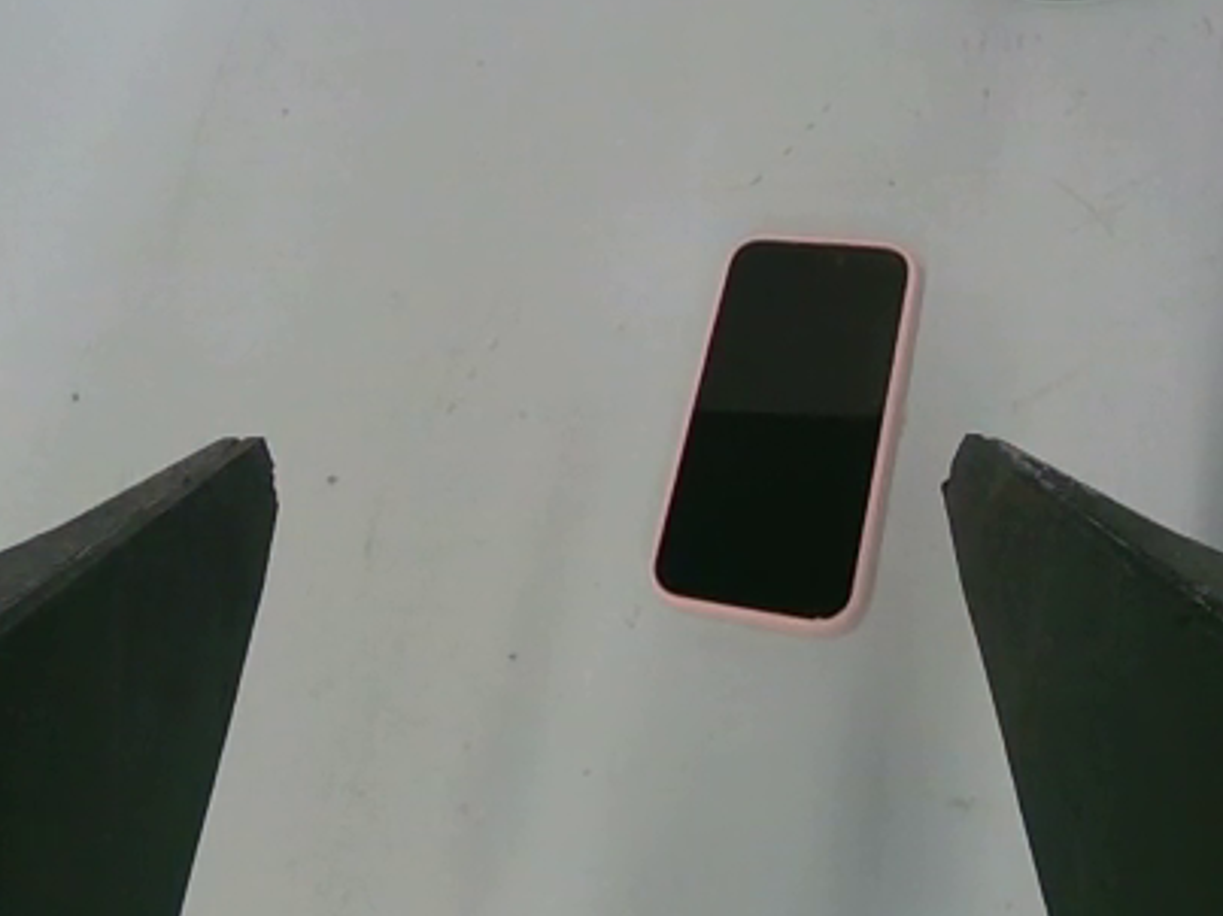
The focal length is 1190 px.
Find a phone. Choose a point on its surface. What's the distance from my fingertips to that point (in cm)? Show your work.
Where the fingertips would meet: at (607, 459), depth ~ 14.9 cm
Phone: at (769, 541), depth ~ 40.7 cm
Ahead = object depth - fingertip depth = 40.7 - 14.9 = 25.8 cm
Right of the fingertips ~ 5.3 cm
Down from the fingertips ~ 5.7 cm
Straight-line distance = sqrt(ahead**2 + right**2 + down**2) = sqrt(25.8**2 + 5.3**2 + 5.7**2) = 26.9 cm
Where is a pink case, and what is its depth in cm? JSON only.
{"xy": [842, 620], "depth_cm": 39.0}
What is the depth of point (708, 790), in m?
0.382
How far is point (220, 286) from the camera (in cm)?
55.3
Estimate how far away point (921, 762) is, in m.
0.369
